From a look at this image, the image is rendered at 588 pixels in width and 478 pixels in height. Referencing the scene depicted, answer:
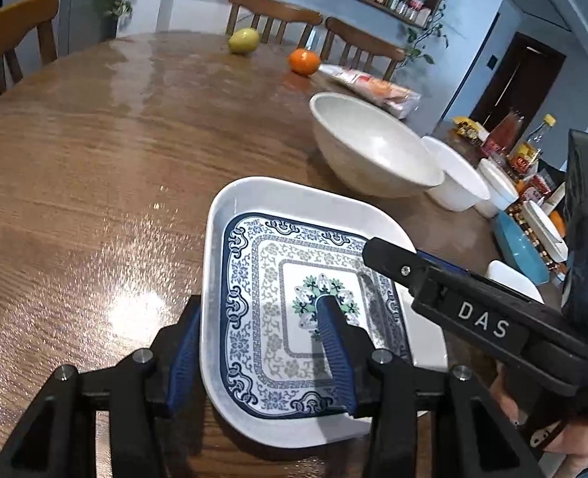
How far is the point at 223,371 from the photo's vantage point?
113mm

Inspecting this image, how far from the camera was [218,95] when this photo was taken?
302 mm

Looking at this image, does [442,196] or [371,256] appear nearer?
[371,256]

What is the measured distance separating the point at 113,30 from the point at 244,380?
1.623 metres

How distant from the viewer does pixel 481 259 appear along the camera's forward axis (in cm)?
28.0

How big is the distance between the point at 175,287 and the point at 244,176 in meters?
0.111

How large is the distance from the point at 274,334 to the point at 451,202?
10.76 inches

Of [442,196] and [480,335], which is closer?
[480,335]

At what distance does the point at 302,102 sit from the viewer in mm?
374

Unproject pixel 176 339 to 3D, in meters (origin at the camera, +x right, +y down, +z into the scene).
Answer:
(-0.039, 0.034, 0.084)

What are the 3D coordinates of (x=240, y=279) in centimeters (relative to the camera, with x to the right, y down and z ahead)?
(-2.8, 2.1, 14.5)

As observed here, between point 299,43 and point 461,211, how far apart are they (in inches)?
45.32

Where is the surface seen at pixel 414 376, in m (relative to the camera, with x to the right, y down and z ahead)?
(0.036, 0.040, 0.069)

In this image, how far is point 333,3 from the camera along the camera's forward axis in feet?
3.401

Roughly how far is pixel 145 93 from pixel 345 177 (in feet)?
0.804

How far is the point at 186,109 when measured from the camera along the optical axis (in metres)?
0.257

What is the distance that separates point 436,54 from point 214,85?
153.7cm

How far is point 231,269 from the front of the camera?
14.7cm

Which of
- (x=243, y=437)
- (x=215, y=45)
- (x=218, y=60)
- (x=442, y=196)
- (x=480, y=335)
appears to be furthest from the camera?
(x=215, y=45)

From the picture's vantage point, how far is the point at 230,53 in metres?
0.452

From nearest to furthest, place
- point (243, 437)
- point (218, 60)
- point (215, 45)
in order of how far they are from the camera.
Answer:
point (243, 437) < point (218, 60) < point (215, 45)

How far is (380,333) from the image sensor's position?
15.9cm
